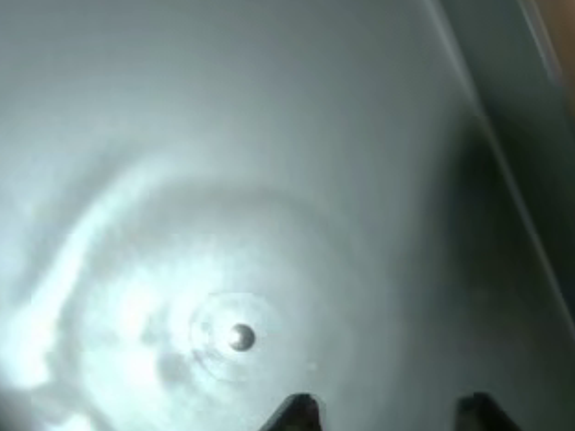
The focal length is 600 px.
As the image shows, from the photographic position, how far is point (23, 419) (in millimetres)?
179

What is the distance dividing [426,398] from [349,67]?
91mm

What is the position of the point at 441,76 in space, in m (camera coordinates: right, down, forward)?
(0.038, -0.034, 0.144)

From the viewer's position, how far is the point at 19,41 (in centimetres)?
15.8

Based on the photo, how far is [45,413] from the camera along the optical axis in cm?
17.8

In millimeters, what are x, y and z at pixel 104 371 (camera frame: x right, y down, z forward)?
(-49, 42, 173)

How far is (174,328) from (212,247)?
0.99 inches

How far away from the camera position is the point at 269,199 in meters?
0.156

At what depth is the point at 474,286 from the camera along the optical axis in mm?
153

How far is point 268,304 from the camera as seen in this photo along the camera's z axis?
0.531 feet

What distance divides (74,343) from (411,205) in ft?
0.321

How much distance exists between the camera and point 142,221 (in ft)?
0.533

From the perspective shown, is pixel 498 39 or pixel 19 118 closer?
pixel 498 39

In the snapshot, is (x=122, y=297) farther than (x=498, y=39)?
Yes

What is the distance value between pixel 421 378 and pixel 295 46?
9.3cm

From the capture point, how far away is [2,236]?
6.65 inches

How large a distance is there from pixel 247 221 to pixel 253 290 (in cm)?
1.8

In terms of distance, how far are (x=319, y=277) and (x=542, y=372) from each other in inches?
2.62

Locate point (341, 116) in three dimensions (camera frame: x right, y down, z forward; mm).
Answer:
(14, -25, 149)

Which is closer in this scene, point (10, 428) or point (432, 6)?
point (432, 6)

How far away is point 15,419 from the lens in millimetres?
180
